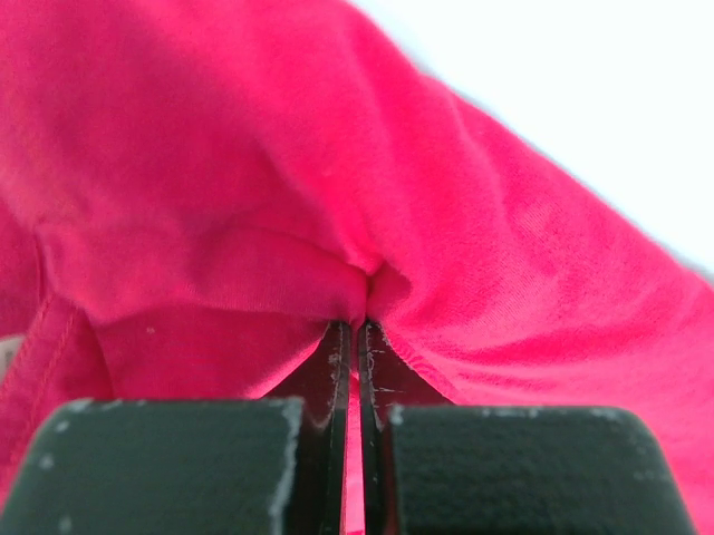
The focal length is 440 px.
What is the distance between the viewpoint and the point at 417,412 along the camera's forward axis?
0.03 meters

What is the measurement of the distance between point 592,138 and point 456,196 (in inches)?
2.01

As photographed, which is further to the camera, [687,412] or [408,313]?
[687,412]

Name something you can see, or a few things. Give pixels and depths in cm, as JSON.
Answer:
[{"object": "cloth", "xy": [223, 201], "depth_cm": 12.1}]

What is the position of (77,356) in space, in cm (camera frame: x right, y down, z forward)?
(-9.1, 2.7, 13.9)

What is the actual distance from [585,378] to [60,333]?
193 mm

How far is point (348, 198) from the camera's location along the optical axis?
12.0 cm

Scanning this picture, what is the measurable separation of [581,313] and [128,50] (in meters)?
0.16

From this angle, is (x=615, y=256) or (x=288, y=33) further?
(x=615, y=256)

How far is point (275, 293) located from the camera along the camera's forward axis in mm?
132

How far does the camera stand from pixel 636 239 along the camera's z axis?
14.1 cm

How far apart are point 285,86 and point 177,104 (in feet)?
0.09

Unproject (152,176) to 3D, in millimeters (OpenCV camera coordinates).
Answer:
(-56, -25, 116)

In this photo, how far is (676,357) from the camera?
177mm

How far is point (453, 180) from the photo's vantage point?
4.69 inches

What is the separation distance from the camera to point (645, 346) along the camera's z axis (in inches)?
6.60

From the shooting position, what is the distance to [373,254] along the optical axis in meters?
0.13

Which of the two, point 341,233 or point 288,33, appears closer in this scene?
point 288,33
